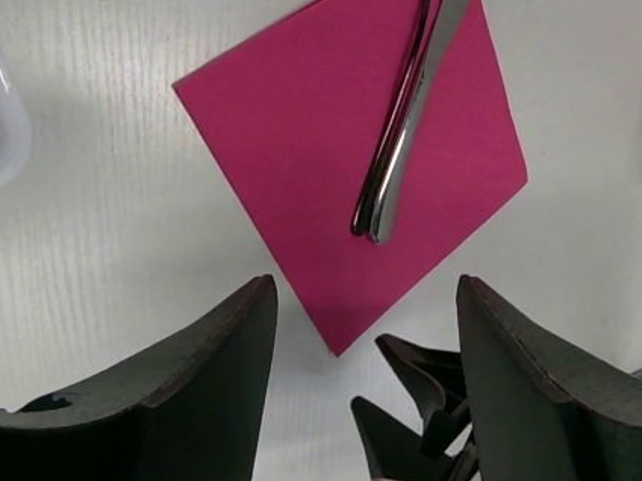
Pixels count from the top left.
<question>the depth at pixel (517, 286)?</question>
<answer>I'd say 483 mm.</answer>
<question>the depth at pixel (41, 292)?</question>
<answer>I'd say 283 mm.</answer>
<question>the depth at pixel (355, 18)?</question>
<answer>I'd say 324 mm.</answer>
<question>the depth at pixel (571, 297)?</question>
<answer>I'd say 535 mm.</answer>
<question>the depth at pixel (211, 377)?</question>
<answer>I'd say 93 mm.</answer>
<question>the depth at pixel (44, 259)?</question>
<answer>I'd say 279 mm.</answer>
